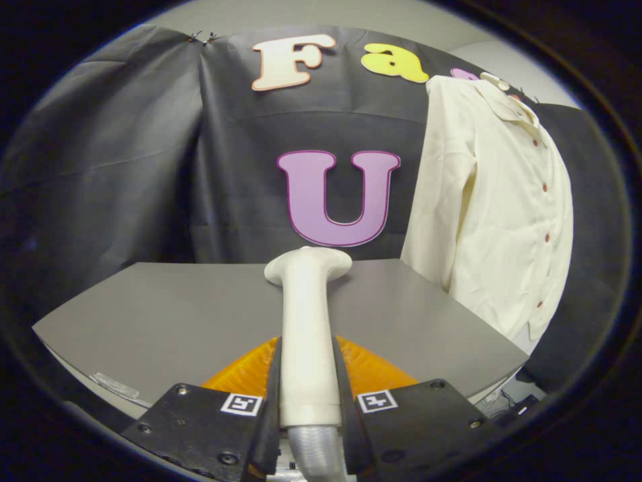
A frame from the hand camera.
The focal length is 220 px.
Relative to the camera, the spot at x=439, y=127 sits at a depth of 227 millimeters.
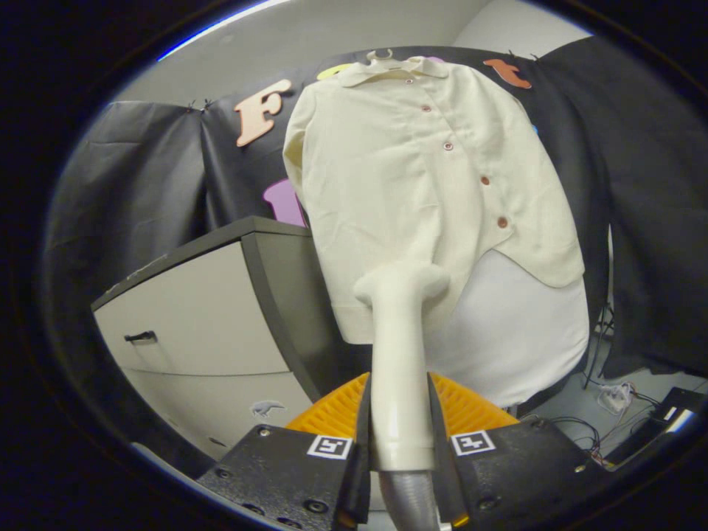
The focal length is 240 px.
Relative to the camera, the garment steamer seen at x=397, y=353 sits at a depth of 130 millimeters.
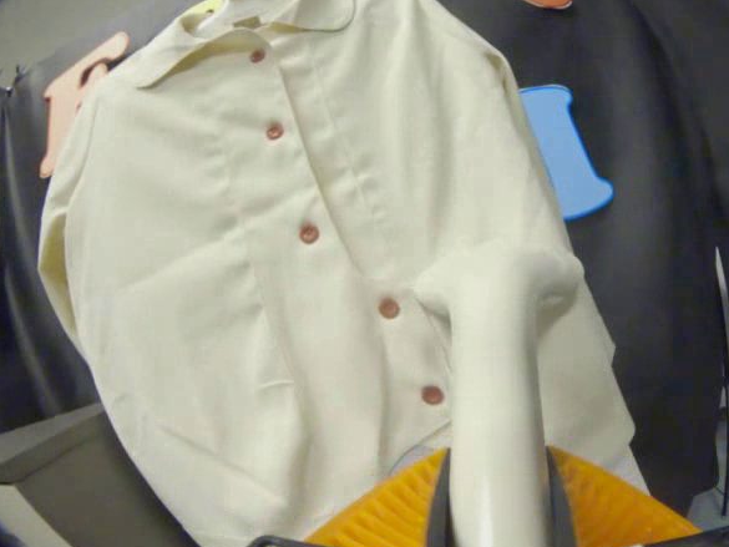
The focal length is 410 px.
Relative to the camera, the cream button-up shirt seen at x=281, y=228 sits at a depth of 303 millimeters.
